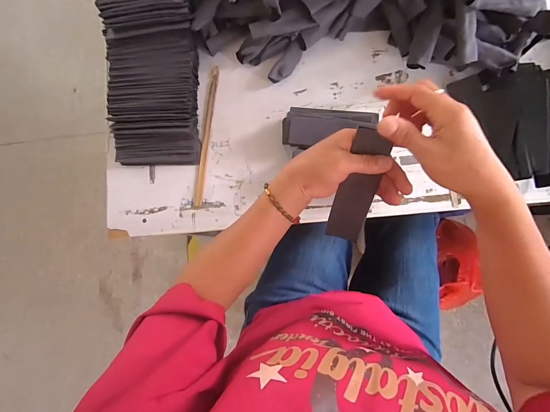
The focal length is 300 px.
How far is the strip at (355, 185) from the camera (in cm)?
37.2
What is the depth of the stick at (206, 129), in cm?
56.9
